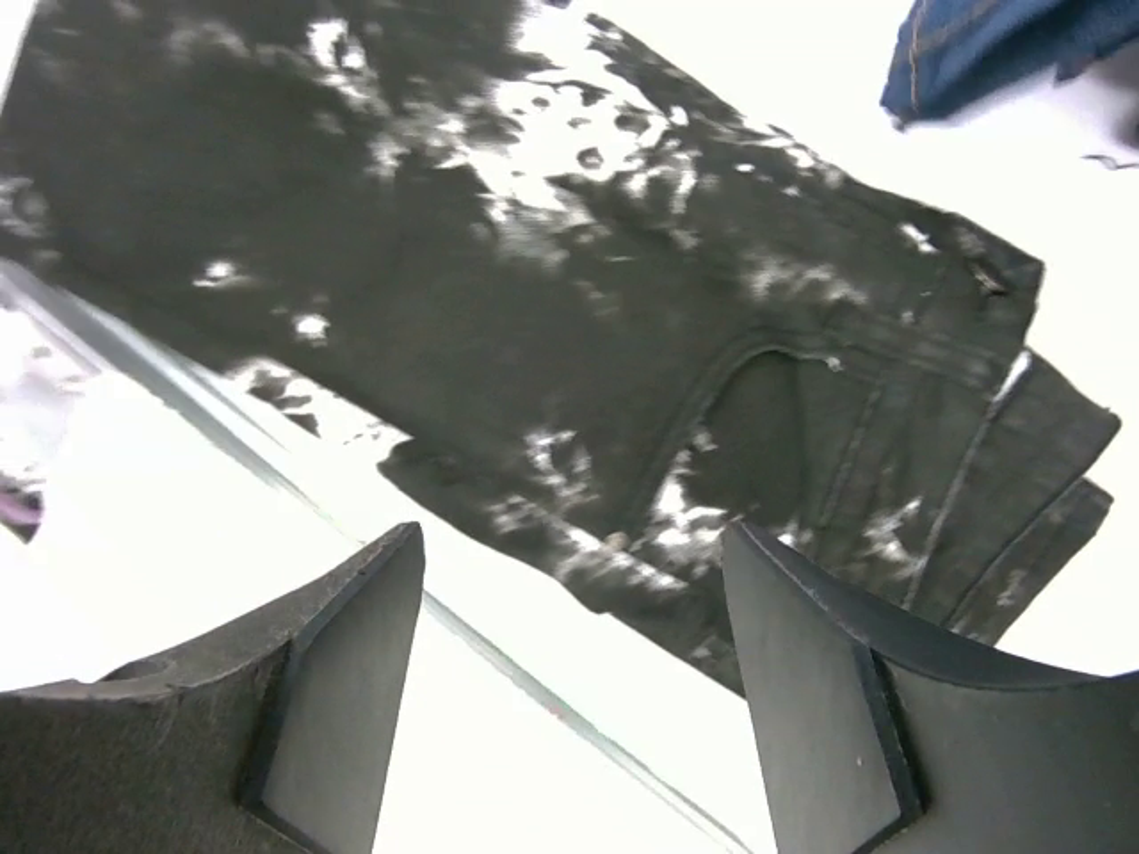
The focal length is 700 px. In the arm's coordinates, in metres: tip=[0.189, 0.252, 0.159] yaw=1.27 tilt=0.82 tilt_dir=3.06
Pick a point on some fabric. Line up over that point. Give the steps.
Fabric: pixel (638, 324)
Going straight down, the gripper lands at: (650, 471)
Gap right in the picture ≈ -0.005 m
Gap up in the picture ≈ 0.059 m
Picture right, in the arm's axes = (cos(yaw), sin(yaw)) = (cos(1.27), sin(1.27)) = (0.296, 0.955)
Picture up, in the arm's axes = (-sin(yaw), cos(yaw)) = (-0.955, 0.296)
Move = gap right * picture right + gap up * picture up = -0.005 * (0.296, 0.955) + 0.059 * (-0.955, 0.296) = (-0.058, 0.013) m
Target = tip + move = (0.189, 0.252) + (-0.058, 0.013) = (0.131, 0.265) m
Distance to move = sqrt((-0.058)^2 + 0.013^2) = 0.059 m
Lined up before moving (within 0.02 m)? 0.059 >= 0.02, so no
